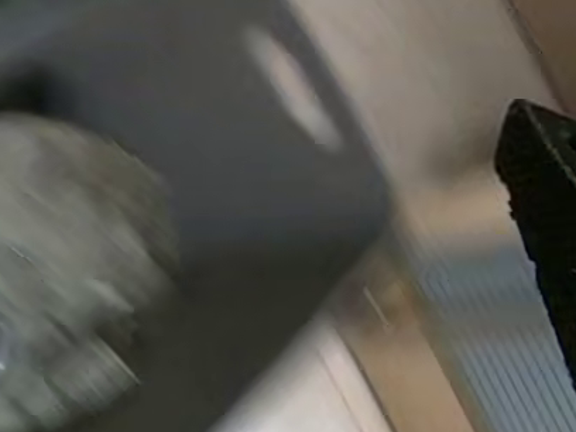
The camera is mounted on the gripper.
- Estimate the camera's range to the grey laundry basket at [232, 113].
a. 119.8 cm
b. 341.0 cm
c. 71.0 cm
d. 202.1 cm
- c
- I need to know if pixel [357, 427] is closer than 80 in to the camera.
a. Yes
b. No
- a
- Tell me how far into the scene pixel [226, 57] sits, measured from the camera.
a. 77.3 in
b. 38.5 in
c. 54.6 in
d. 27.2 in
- d
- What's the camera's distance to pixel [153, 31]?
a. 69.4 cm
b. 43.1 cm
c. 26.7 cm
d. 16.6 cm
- a
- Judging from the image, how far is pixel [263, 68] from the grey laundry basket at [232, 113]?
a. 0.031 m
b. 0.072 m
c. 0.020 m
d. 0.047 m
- d
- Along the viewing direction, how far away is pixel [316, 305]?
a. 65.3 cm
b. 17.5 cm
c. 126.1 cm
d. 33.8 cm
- a
